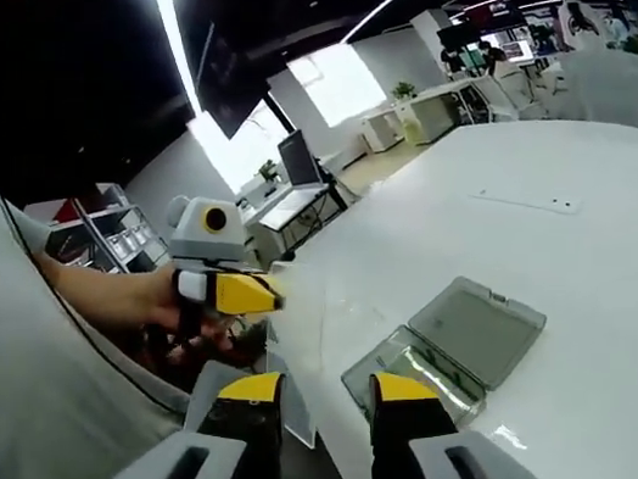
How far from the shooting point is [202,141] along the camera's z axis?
3940 millimetres

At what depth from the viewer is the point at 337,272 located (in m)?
0.64

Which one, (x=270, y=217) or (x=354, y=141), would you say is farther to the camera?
(x=354, y=141)

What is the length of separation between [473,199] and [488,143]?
0.41 metres

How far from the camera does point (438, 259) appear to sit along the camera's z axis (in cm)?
46.0

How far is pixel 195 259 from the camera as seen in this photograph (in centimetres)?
23.2

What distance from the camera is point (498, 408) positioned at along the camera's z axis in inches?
7.29

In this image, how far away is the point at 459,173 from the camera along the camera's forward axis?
0.69m

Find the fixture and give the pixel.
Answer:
(449, 341)

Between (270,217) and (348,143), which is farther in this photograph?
(348,143)

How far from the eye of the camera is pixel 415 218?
62.8 centimetres

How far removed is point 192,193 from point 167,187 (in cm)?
51.1

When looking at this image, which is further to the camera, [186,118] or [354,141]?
[354,141]

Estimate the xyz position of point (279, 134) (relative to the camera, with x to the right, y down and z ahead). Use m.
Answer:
(-0.699, -1.882, 4.281)

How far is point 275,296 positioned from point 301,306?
2.0 cm

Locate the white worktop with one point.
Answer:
[592,171]

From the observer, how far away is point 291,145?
1.04 meters

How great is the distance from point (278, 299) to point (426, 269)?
0.39 metres

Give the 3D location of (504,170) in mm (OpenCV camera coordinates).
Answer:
(508, -203, 552)
